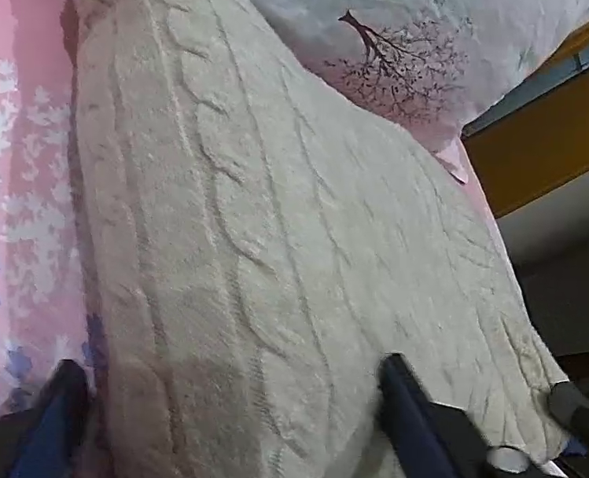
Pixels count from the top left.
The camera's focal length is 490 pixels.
The surface at <289, 19> is at a depth of 22.3 cm.
The surface at <207, 193> is at a depth of 11.1 cm.
The surface at <507, 64> is at a depth of 32.2 cm.
The surface at <339, 35> is at a depth of 24.5 cm.
The surface at <54, 353> is at a depth of 10.7 cm.
The surface at <9, 77> is at a depth of 12.6 cm.
The surface at <169, 390> is at a depth of 9.5 cm.
